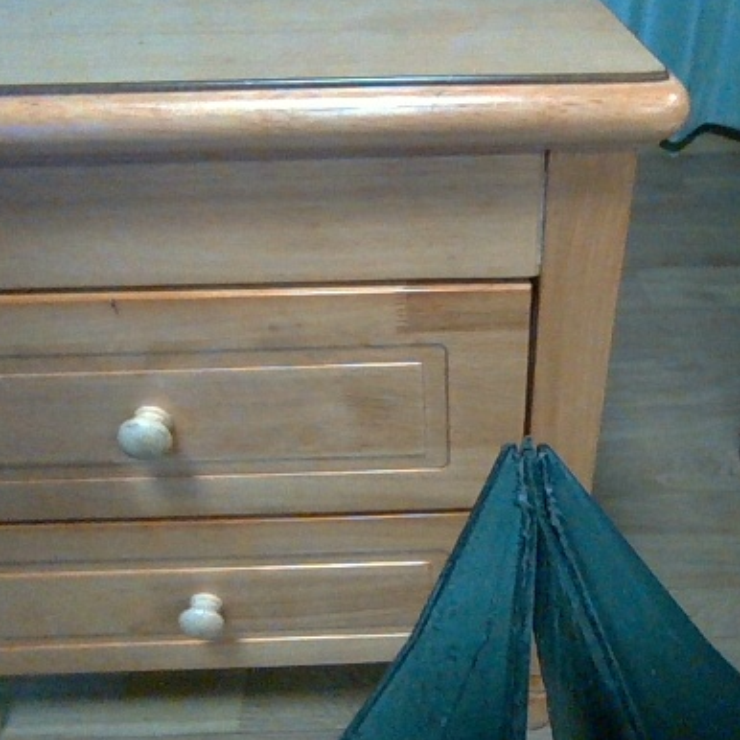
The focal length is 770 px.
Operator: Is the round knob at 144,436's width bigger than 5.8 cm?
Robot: no
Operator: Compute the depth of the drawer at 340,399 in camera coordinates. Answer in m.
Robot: around 0.374 m
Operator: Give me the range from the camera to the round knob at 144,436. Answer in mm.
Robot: around 363 mm
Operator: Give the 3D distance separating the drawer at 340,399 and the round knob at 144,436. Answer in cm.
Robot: around 9.4 cm
